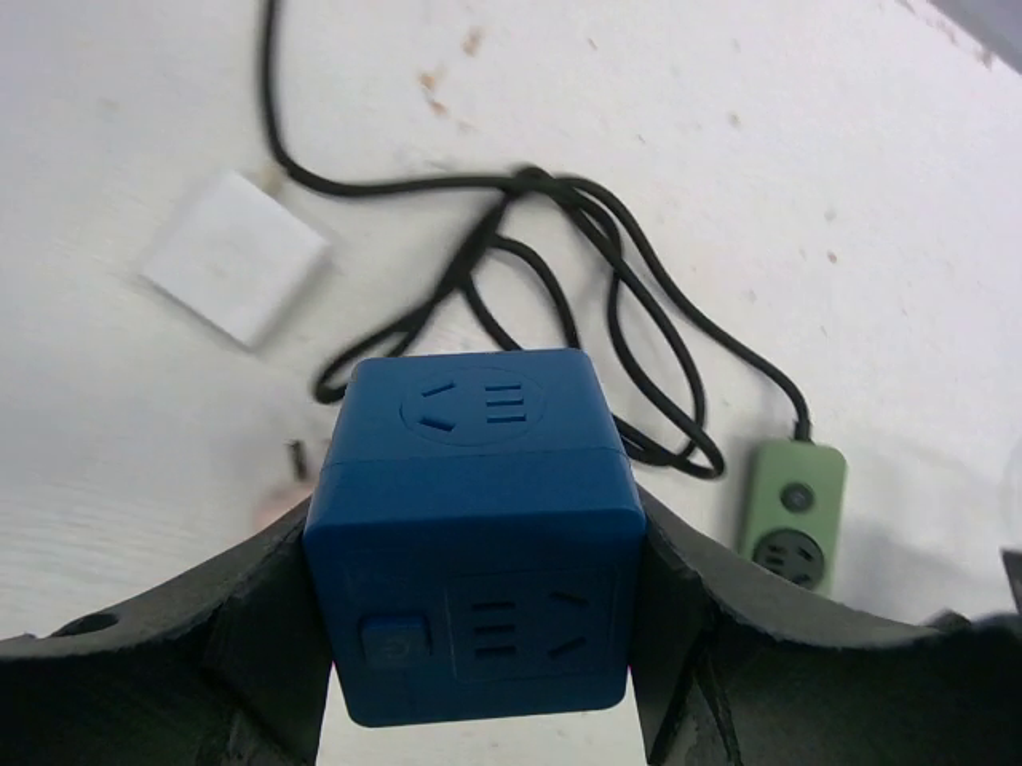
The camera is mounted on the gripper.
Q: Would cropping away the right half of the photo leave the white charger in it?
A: Yes
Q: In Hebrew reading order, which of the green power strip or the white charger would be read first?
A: The green power strip
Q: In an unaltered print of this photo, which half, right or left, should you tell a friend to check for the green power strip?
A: Right
